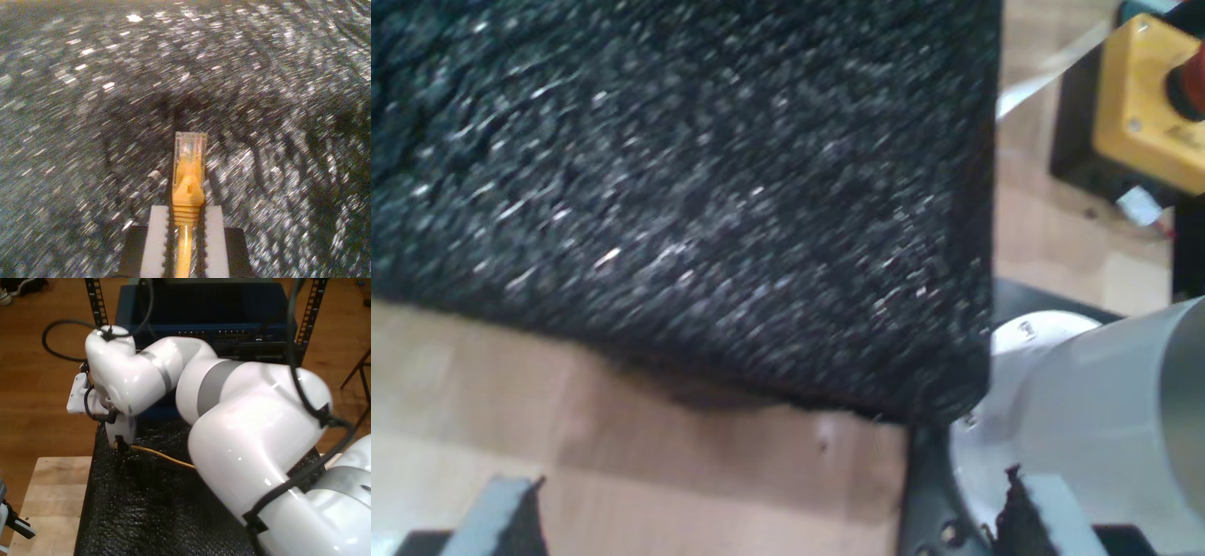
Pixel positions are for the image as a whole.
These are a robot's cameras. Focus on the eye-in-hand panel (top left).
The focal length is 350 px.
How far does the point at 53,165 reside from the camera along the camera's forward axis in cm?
19.2

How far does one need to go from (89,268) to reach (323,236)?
14.3 centimetres

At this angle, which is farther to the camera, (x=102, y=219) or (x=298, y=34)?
(x=102, y=219)

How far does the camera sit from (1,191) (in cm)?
19.5

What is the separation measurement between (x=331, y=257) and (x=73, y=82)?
19.0 centimetres

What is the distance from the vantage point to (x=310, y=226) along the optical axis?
21.9 cm

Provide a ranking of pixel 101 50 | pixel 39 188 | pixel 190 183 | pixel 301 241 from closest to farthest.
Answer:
pixel 190 183, pixel 101 50, pixel 39 188, pixel 301 241

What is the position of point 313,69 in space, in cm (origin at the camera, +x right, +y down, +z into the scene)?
(6.5, -3.6, 18.5)

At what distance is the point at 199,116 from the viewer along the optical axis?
189mm

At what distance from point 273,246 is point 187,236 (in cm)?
9.7

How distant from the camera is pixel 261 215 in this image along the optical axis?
21.3 centimetres

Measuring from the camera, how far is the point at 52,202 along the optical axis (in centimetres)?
19.9

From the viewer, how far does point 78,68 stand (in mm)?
177

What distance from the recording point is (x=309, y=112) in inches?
7.58

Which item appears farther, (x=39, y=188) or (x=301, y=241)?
(x=301, y=241)

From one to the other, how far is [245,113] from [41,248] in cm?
14.3

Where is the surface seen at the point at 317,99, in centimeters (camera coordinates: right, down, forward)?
(6.8, -2.1, 19.1)
